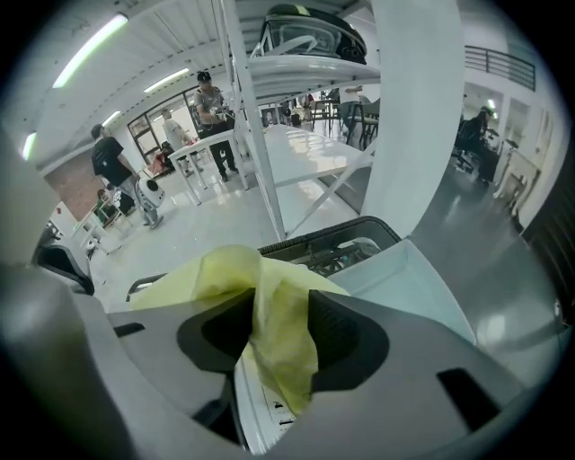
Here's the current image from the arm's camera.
Depth of point [330, 338] from the viewer?
0.066 m

How much distance lies between point [384, 181] and point [169, 256], point to point?
1.805 m

How far from point [370, 267] is point [330, 338]?
0.133 m

Does point [370, 267] fall at a range of less than 0.23 m from the camera?
Yes

does the camera sit more than 2 m from point [169, 256]
No

Depth of point [221, 177] from the viewer?
2.253 m

